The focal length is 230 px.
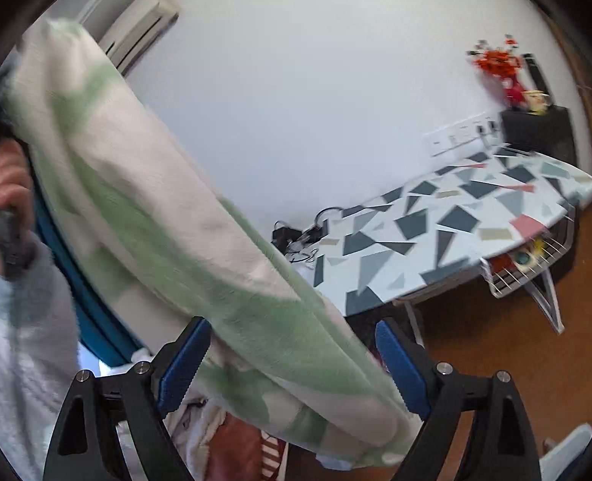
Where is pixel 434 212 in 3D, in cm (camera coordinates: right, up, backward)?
(37.7, 8.1, -55.3)

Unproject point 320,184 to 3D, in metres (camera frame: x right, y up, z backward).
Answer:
(0.096, 0.222, -0.910)

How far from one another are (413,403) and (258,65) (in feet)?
3.337

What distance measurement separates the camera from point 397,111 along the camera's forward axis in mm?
725

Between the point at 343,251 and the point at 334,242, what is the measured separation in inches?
3.27

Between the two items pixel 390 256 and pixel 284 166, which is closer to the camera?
pixel 390 256

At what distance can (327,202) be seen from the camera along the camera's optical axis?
938 millimetres

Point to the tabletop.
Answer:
(447, 221)

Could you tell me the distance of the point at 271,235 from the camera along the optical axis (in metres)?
1.040

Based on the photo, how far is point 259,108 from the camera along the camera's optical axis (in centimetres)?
80.8

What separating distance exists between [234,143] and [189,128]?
23.9 cm

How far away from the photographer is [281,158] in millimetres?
888

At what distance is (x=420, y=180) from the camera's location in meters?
0.775

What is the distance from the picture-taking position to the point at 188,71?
0.755 m

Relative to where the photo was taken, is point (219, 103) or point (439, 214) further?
point (219, 103)

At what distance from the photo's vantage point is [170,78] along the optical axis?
77.1cm

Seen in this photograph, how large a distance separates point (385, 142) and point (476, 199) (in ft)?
1.407
